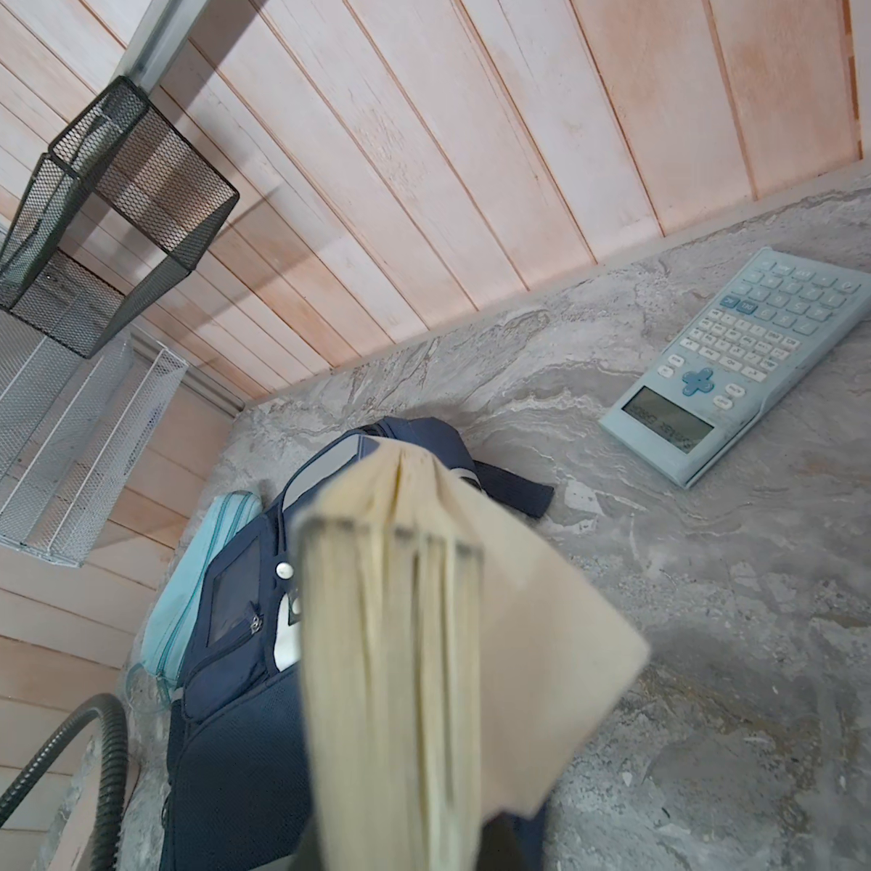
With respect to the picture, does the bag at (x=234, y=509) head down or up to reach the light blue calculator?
Up
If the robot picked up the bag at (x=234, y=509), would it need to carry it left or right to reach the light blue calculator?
Right
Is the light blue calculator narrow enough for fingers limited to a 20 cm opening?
Yes
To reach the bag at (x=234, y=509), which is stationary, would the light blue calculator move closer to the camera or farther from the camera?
Farther
